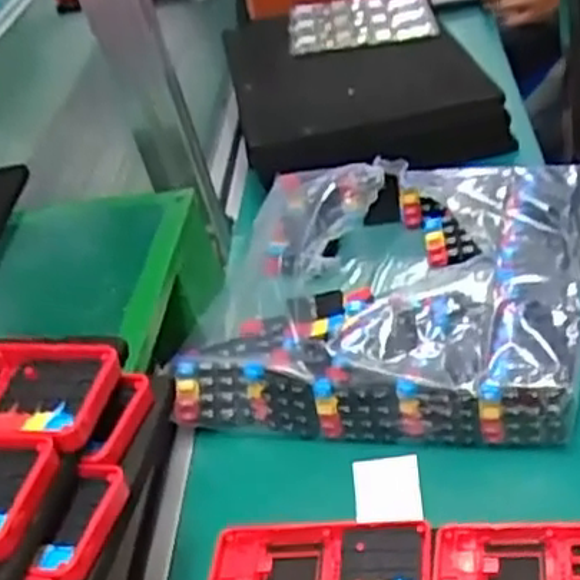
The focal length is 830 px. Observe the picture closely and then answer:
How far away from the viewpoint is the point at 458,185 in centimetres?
71.5

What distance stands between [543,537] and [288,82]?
734 mm

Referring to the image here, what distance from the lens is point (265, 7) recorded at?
1333 mm

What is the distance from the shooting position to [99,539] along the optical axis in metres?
0.36

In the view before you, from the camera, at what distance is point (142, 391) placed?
43.2 centimetres

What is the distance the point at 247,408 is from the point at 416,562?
0.18m

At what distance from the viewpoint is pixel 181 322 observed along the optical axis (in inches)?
24.41

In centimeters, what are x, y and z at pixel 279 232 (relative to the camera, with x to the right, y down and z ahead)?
(-0.5, -4.6, 76.4)

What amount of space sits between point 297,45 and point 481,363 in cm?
64.3

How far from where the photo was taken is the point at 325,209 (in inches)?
25.37

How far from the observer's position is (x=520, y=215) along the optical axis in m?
0.65

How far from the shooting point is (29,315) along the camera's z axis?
63.5 cm

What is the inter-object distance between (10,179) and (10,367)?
13.67 inches

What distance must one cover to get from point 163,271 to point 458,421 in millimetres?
222

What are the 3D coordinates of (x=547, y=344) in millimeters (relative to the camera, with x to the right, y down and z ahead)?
(161, 33, 510)

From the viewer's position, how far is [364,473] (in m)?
0.53

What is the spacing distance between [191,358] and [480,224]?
235mm

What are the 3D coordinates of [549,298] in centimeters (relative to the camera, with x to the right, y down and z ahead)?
(17.9, 0.5, 56.5)
